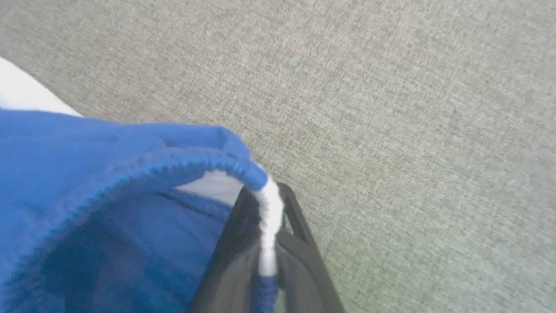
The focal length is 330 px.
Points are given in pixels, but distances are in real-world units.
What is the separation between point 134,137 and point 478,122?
0.383ft

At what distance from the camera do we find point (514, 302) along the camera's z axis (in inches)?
4.17

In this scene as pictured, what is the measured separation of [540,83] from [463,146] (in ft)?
0.14

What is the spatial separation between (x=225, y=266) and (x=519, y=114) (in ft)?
0.39

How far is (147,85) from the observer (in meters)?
0.12

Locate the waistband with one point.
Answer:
(148, 169)

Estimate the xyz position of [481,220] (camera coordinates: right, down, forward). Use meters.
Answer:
(0.067, 0.021, 0.111)

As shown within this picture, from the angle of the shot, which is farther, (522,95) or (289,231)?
(522,95)

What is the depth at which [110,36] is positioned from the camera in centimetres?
12.0

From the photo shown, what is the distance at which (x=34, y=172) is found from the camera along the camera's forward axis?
87 mm

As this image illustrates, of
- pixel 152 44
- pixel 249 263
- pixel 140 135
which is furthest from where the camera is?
pixel 152 44

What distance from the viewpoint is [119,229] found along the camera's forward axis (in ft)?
0.32

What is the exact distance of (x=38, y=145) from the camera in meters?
0.09

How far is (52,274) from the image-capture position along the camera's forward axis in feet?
0.30

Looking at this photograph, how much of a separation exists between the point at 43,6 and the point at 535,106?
0.625 ft

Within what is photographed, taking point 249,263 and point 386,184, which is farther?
point 386,184

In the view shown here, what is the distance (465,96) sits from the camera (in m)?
0.12

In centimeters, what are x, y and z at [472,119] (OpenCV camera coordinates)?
(6.9, -1.3, 12.0)
